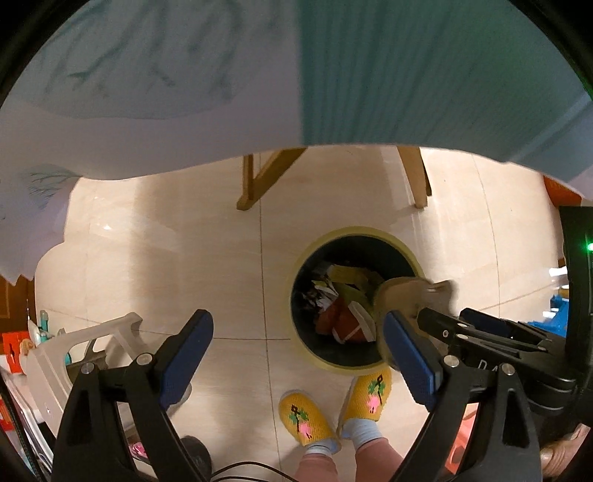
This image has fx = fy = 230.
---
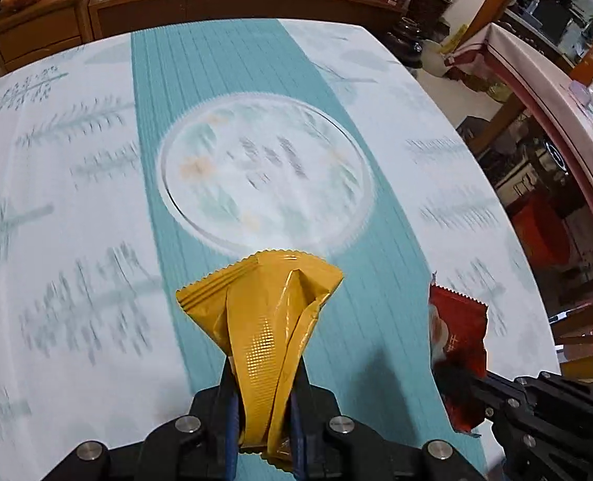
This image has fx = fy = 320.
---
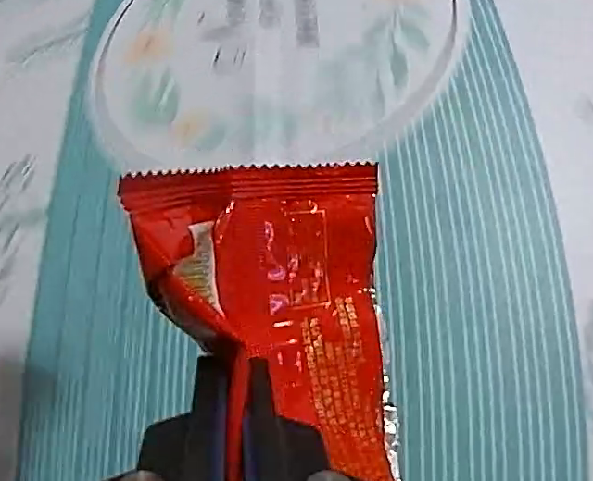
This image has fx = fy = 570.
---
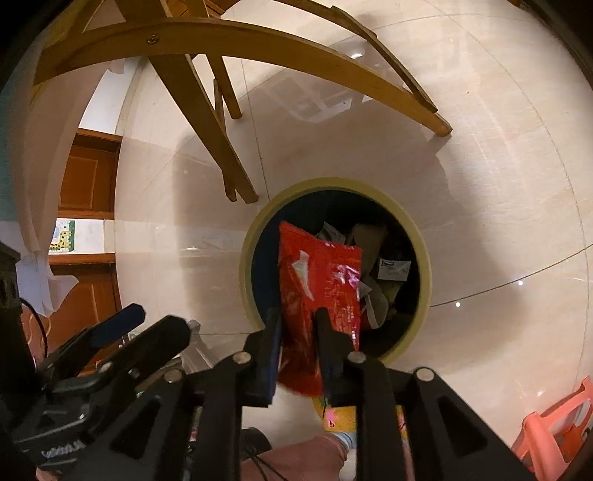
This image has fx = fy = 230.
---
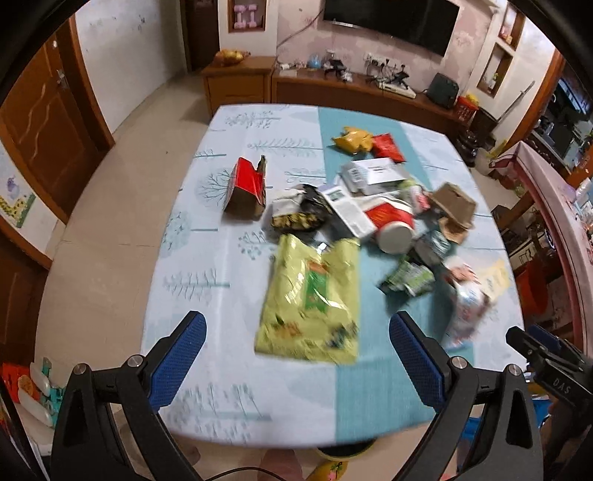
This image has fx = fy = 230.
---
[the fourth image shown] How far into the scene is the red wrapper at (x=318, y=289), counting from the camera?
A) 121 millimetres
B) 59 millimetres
A)

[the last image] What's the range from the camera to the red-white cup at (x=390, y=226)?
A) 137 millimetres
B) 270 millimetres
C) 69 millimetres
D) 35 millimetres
B)

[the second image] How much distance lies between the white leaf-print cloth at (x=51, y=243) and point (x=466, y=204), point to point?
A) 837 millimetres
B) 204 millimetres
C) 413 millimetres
C)

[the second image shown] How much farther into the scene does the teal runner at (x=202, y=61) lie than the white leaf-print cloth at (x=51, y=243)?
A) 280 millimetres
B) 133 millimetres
B)

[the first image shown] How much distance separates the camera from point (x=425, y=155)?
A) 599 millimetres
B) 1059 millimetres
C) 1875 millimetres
A)

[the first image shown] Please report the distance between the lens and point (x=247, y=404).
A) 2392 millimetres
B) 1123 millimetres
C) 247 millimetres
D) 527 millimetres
D)

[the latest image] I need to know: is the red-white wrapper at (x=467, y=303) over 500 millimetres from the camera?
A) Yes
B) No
B)

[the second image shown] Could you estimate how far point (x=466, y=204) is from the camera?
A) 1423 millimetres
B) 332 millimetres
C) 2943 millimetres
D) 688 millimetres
B)

